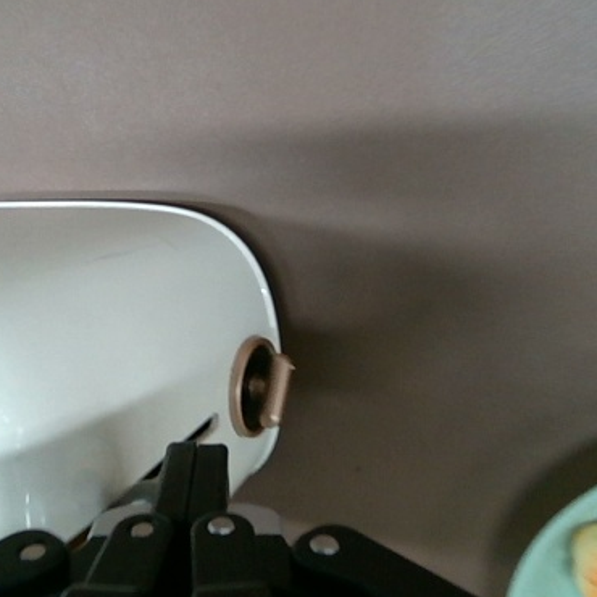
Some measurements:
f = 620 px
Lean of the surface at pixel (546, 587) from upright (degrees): 63°
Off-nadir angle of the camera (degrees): 28°
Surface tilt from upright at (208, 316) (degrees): 1°
